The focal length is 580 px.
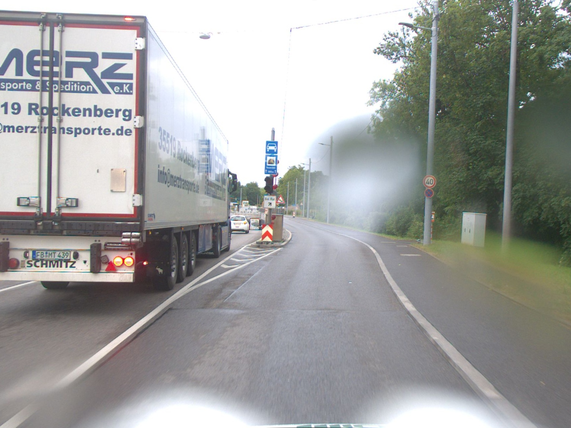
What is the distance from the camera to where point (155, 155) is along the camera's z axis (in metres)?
8.71

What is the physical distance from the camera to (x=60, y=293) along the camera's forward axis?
10.7 m

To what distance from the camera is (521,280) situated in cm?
1276

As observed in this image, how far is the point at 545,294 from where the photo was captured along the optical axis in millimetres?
10425

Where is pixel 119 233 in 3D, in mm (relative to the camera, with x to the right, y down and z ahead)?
(-2105, 232, 7403)

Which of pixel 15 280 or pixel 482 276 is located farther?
pixel 482 276

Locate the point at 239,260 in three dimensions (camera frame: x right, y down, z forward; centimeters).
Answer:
(-145, 141, 1857)

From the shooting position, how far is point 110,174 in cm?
747

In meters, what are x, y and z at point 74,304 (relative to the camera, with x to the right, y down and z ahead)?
(-3.40, 1.39, 9.46)

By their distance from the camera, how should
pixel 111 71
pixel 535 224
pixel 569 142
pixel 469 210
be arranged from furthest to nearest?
pixel 469 210 > pixel 535 224 > pixel 569 142 > pixel 111 71

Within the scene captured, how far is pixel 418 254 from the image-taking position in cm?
2112

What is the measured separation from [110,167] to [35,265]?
154 centimetres

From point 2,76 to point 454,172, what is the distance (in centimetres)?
2497

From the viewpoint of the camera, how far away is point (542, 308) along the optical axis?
880 centimetres

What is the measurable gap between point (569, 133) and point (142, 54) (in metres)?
21.4

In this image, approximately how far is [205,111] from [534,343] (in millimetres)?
10146

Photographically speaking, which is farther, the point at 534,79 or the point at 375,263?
the point at 534,79

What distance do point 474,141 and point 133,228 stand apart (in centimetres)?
2424

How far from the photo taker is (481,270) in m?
14.7

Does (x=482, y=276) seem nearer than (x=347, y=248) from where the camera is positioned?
Yes

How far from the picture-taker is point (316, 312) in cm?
903

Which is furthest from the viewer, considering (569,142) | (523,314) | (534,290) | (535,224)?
(535,224)

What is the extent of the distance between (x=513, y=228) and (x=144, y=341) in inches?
1010
